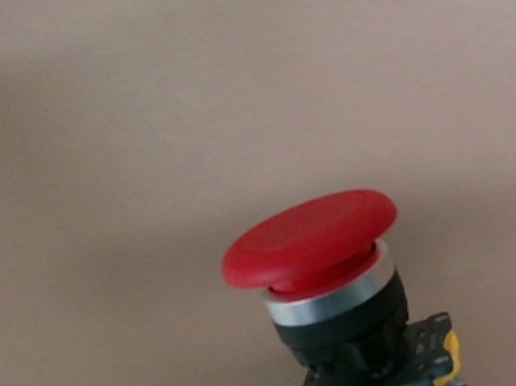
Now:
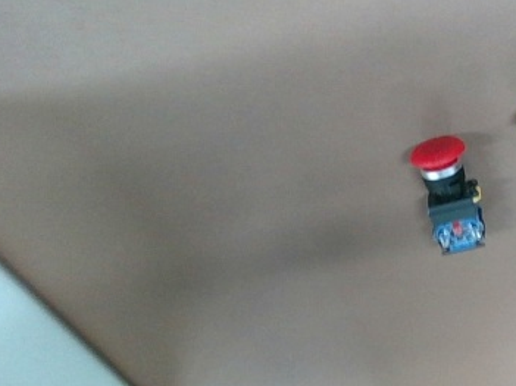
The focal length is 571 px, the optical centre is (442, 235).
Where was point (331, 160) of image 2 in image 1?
[417, 170]
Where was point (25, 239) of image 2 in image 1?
out of view
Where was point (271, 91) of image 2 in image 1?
[319, 50]
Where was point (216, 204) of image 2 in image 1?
[221, 256]
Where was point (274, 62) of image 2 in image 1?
out of view
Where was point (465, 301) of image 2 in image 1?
out of view
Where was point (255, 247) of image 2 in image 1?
hidden
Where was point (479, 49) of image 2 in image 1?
out of view
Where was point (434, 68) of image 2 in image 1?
out of view
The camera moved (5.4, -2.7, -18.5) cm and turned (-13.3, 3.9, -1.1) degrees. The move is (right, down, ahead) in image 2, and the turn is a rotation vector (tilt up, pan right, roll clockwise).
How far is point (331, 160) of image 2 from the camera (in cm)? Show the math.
Same point in image 1: (417, 170)
Lens distortion: small
With the camera's turn undone = (417, 170) rotated by (13.3, -3.9, 1.1) degrees = (378, 28)
Parallax in y = 28 - 160 = -132 px
Pixels from centre = 28 - 235 = -207 px
Depth = (focal length * move down - pixels from centre * move ahead) / parallax = (571 * (-2.7) - (-207) * (-18.5)) / (-132) = (-1541.7 - 3829.5) / (-132) = -5371.2 / (-132) = 40.7 cm
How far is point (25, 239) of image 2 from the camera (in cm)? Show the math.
Same point in image 1: out of view, so can't triangulate
Depth by eye: about 44.2 cm
